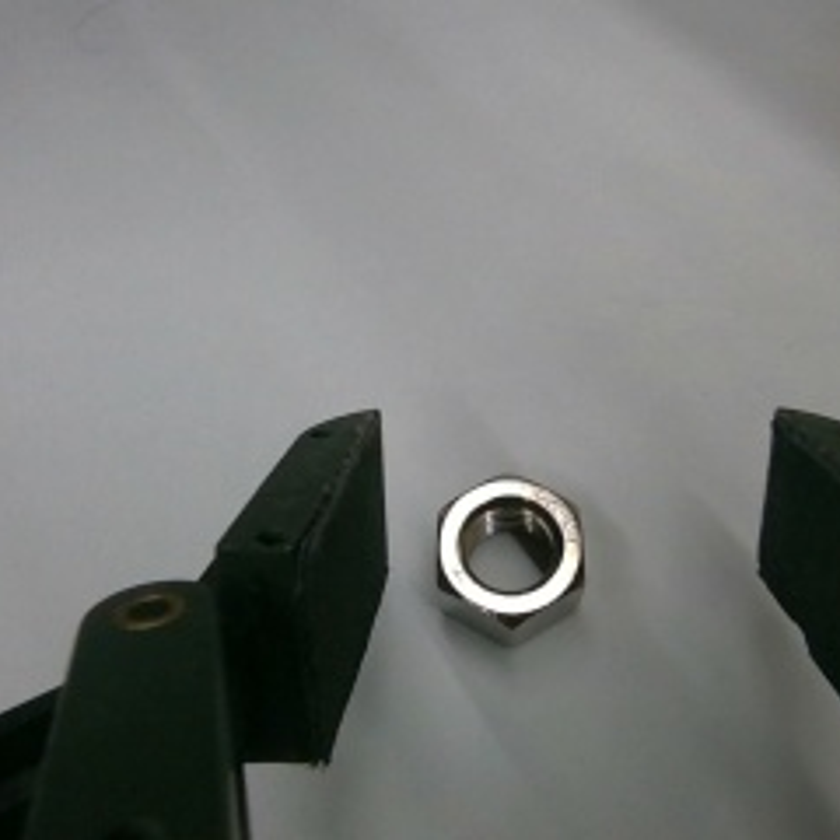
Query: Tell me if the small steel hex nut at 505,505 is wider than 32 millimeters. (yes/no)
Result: No
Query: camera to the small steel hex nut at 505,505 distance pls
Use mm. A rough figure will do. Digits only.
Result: 116
